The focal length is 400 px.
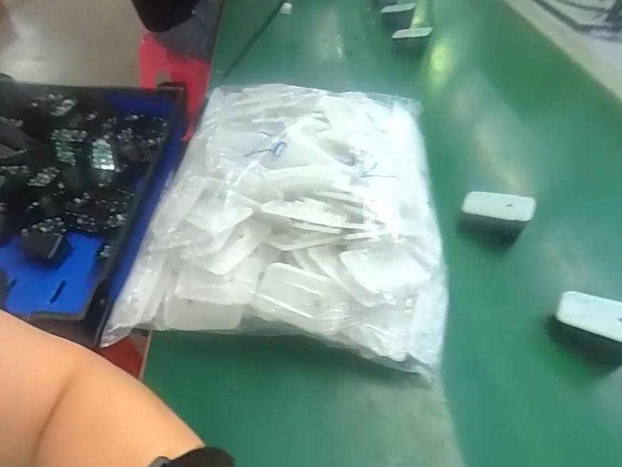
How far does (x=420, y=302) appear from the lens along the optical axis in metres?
0.336

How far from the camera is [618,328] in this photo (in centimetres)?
35.0

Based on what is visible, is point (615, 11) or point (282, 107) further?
point (615, 11)

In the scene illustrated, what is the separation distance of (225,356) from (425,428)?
0.569 ft

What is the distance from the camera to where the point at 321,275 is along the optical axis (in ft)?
1.013

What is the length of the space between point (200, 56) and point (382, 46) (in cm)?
56.2

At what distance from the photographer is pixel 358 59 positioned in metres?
0.722

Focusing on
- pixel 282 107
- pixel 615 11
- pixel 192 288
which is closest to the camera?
pixel 192 288

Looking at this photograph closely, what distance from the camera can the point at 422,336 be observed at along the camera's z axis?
0.334 m

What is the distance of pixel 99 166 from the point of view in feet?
2.223

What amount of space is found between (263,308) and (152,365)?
0.132m

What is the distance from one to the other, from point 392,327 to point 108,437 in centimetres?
21.4

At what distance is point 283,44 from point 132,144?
0.381 m

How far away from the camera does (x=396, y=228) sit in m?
0.320

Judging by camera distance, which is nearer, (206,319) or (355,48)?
(206,319)

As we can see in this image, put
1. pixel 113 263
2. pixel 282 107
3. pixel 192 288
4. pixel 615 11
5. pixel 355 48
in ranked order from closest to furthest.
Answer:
1. pixel 192 288
2. pixel 282 107
3. pixel 113 263
4. pixel 355 48
5. pixel 615 11

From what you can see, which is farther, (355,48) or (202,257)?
(355,48)

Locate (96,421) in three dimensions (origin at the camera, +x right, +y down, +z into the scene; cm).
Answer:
(-13.4, 11.7, 24.2)

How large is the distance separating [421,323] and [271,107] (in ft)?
0.823

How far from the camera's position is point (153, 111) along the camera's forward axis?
795 millimetres

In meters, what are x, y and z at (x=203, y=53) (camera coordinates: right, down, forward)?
(-0.280, -0.468, 1.025)

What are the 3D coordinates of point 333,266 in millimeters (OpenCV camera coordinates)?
(17, 26, 315)

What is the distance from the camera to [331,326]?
0.317 meters
